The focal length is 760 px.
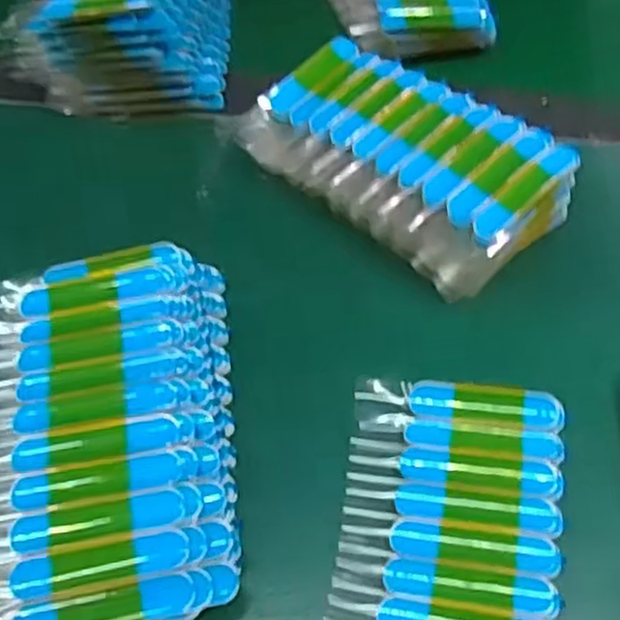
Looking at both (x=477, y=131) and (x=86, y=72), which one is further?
(x=86, y=72)

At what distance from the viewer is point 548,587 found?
269 millimetres

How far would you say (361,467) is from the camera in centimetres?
30.8

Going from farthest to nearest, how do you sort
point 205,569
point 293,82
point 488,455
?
point 293,82 > point 488,455 > point 205,569

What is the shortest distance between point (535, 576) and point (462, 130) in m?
0.209

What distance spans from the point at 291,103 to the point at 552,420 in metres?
0.213

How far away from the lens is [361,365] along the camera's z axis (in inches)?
15.43

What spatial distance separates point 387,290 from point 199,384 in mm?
132

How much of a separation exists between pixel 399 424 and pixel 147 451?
0.103m

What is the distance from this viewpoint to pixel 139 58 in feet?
1.409

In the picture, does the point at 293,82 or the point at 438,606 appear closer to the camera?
the point at 438,606

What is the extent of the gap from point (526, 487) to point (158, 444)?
0.144 m

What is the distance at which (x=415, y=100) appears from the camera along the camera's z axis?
387 millimetres

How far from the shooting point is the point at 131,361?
1.030 feet

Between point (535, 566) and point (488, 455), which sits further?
point (488, 455)

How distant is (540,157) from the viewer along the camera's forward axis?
0.353 meters

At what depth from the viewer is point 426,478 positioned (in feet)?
0.985

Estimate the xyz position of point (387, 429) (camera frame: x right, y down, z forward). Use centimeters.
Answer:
(3.3, 5.1, 31.5)

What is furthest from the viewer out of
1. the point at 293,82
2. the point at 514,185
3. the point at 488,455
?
the point at 293,82

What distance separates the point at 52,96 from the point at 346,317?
21.0cm

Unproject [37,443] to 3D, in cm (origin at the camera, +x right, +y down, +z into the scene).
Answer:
(-10.4, 5.1, 29.4)

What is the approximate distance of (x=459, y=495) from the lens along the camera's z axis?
29.4 cm

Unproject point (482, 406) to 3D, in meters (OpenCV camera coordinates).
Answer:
(0.073, 0.041, 0.315)
